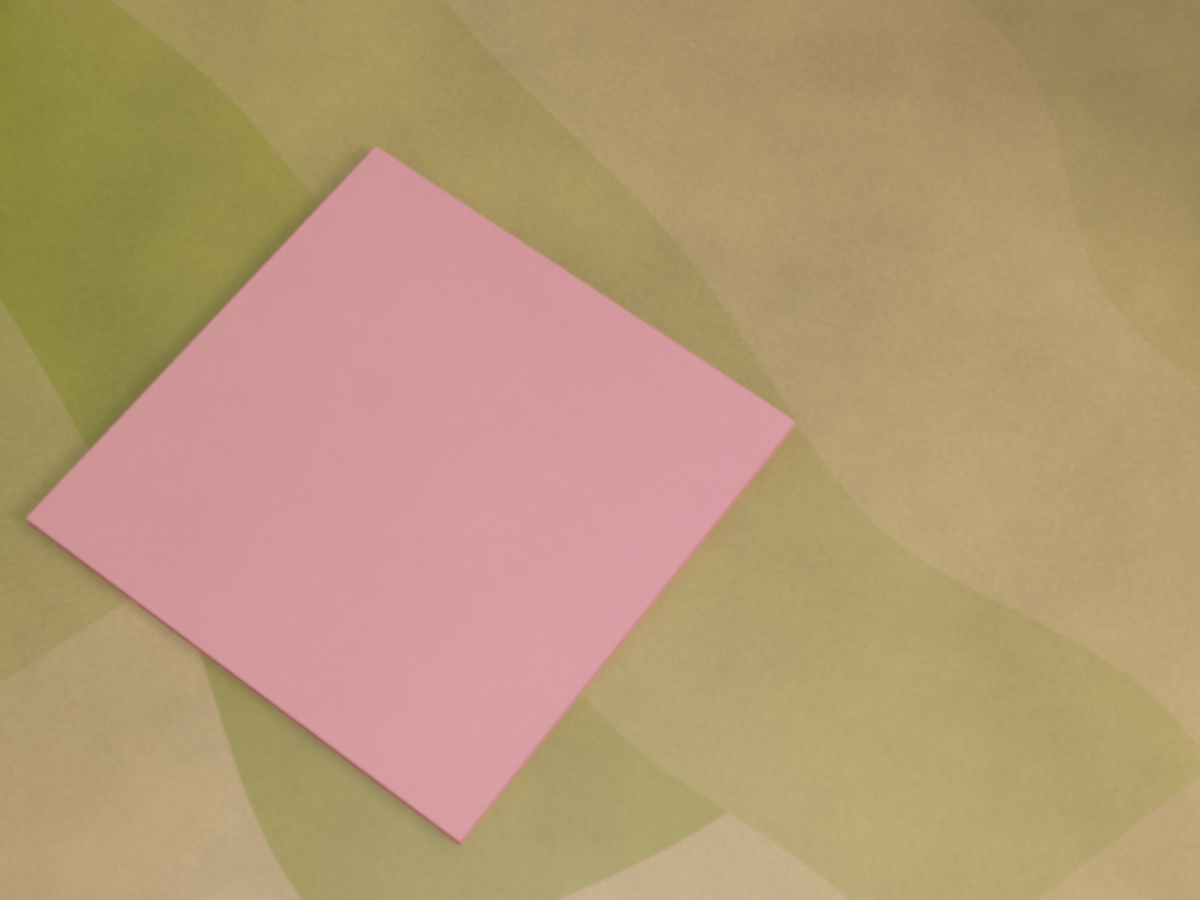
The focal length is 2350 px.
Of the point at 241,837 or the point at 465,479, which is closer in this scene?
the point at 241,837

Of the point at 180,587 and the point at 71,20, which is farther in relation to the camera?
the point at 71,20

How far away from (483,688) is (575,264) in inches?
2.83

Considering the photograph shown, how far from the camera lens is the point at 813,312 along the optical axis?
36.2 cm

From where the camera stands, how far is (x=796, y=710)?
33.4 cm

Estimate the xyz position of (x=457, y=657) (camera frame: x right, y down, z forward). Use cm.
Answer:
(-2.0, 3.0, 33.5)

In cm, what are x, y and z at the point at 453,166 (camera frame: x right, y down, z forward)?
(-2.3, -4.5, 37.3)

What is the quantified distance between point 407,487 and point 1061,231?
0.11 meters

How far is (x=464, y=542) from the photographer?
343mm

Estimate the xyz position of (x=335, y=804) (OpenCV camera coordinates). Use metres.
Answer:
(-0.037, 0.049, 0.327)

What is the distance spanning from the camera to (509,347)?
1.170 feet

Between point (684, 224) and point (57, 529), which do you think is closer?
point (57, 529)

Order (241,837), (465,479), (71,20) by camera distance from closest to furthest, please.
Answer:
1. (241,837)
2. (465,479)
3. (71,20)

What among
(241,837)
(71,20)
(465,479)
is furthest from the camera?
(71,20)

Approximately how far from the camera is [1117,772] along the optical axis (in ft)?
1.08

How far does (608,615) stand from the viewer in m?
0.34

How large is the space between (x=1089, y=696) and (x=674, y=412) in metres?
0.07

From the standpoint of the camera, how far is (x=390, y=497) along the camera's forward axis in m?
0.35

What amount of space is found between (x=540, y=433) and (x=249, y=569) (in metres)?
0.05

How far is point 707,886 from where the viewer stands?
0.32 metres

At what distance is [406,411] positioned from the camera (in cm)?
35.2

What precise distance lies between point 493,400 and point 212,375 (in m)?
0.04
